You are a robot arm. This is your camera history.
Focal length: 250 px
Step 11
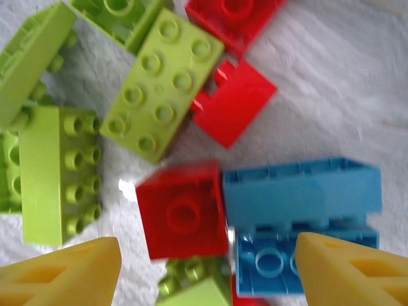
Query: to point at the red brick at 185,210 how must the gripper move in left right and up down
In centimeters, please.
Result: left by 0.9 centimeters and up by 0.8 centimeters
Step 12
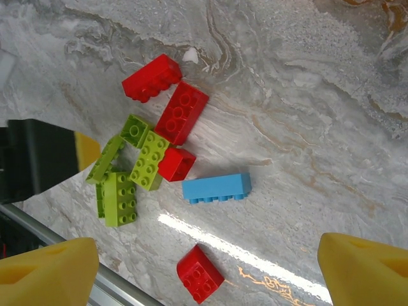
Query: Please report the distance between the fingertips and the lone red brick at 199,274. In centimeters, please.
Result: 18.4 centimeters
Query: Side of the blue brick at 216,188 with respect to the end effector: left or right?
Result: right
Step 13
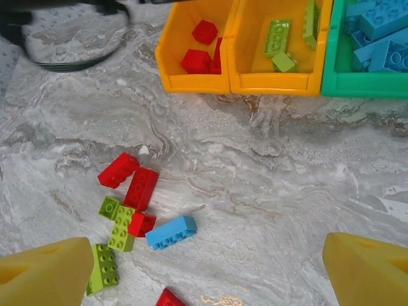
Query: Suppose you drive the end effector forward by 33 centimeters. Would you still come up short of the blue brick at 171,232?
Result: no
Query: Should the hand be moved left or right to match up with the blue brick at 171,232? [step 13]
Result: left
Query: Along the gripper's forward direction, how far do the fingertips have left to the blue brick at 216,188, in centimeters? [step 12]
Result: 13.3 centimeters
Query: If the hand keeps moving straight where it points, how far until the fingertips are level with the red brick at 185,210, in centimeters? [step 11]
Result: 1.1 centimeters
